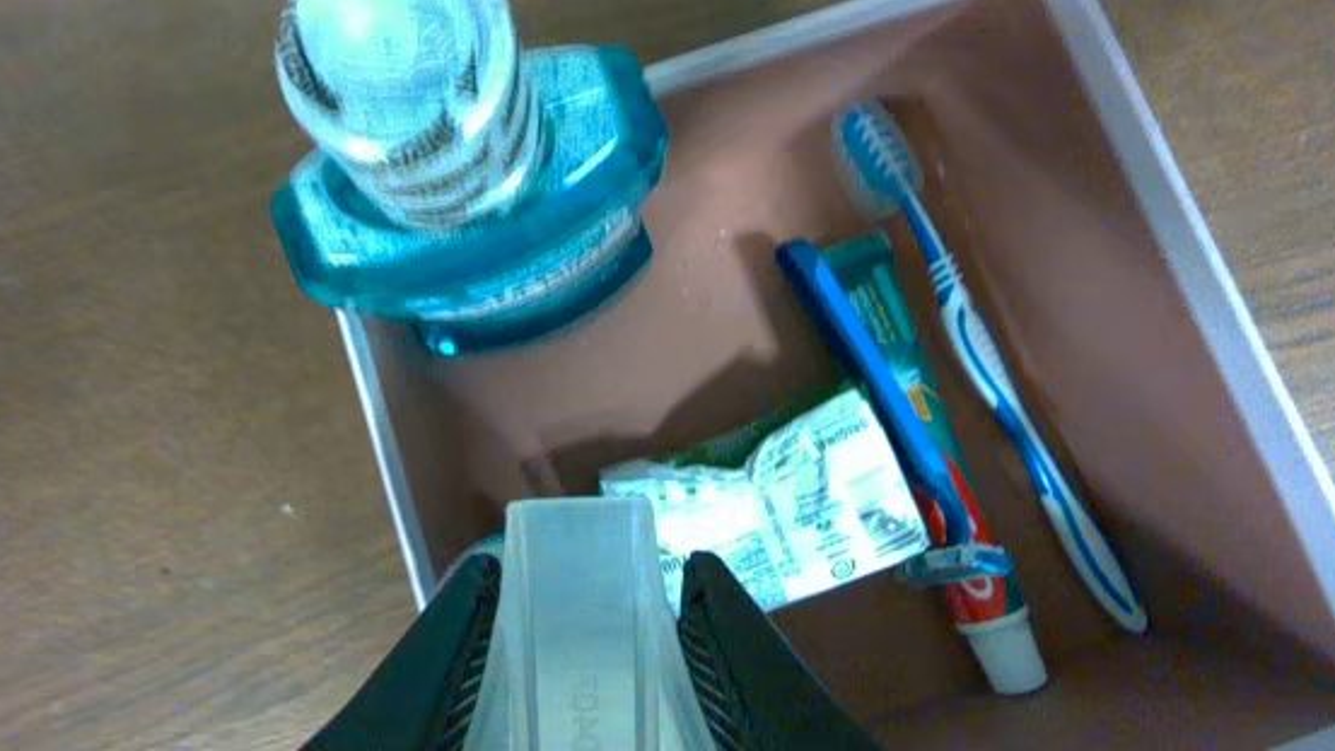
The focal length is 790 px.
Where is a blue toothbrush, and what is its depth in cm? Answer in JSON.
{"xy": [870, 136], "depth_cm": 25.5}
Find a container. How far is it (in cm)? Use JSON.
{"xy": [981, 39], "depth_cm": 22.0}
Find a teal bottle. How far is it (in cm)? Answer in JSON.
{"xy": [457, 208], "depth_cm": 12.0}
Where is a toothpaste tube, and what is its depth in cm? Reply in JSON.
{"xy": [988, 607], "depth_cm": 23.0}
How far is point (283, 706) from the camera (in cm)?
25.8
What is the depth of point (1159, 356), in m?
0.196
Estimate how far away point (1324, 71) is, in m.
0.272
